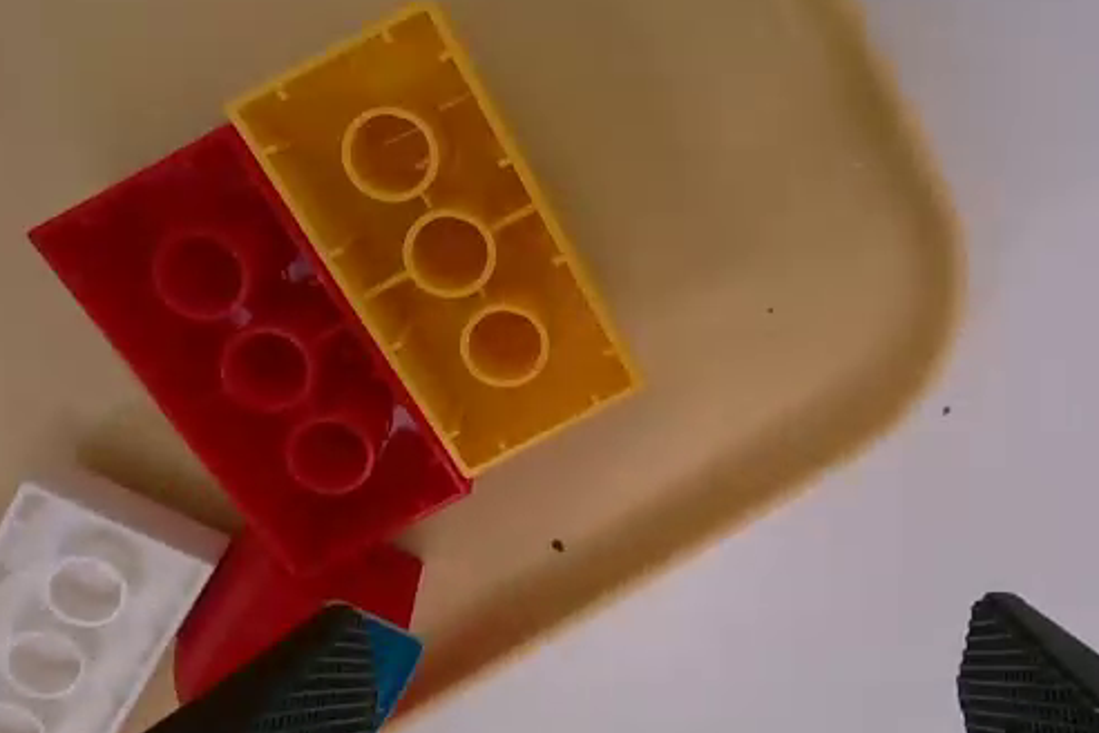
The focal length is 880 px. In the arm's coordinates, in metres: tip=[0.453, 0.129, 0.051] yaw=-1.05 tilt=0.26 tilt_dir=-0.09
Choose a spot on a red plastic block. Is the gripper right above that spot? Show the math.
Red plastic block: at (179, 258)
Spot straight below the gripper: (612, 426)
Offset right in the picture ~ -0.064 m
Offset up in the picture ~ 0.037 m
Picture right, in the arm's axes = (cos(yaw), sin(yaw)) = (cos(-1.05), sin(-1.05)) = (0.498, -0.867)
Picture up, in the arm's axes = (-sin(yaw), cos(yaw)) = (0.867, 0.498)
Move = offset right * picture right + offset up * picture up = -0.064 * (0.498, -0.867) + 0.037 * (0.867, 0.498) = (0.000, 0.074) m
New position = tip + move = (0.453, 0.129) + (0.000, 0.074) = (0.453, 0.203) m
Length of the move = sqrt(0.000**2 + 0.074**2) = 0.074 m
Lined up (within 0.02 m)? 0.074 >= 0.02, so no
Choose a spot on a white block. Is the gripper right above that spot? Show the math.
White block: at (90, 575)
Spot straight below the gripper: (612, 426)
Offset right in the picture ~ -0.090 m
Offset up in the picture ~ -0.019 m
Picture right, in the arm's axes = (cos(yaw), sin(yaw)) = (cos(-1.05), sin(-1.05)) = (0.498, -0.867)
Picture up, in the arm's axes = (-sin(yaw), cos(yaw)) = (0.867, 0.498)
Move = offset right * picture right + offset up * picture up = -0.090 * (0.498, -0.867) + (-0.019) * (0.867, 0.498) = (-0.061, 0.069) m
New position = tip + move = (0.453, 0.129) + (-0.061, 0.069) = (0.392, 0.198) m
Length of the move = sqrt((-0.061)**2 + 0.069**2) = 0.092 m
Lined up (within 0.02 m)? 0.092 >= 0.02, so no
